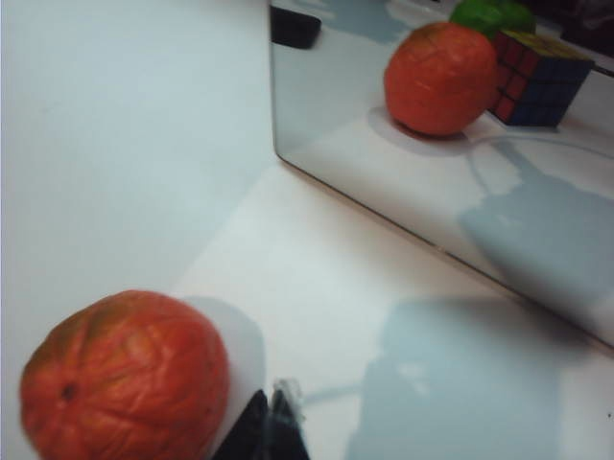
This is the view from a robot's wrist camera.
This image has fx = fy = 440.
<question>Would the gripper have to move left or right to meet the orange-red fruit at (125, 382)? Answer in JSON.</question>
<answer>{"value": "left"}</answer>
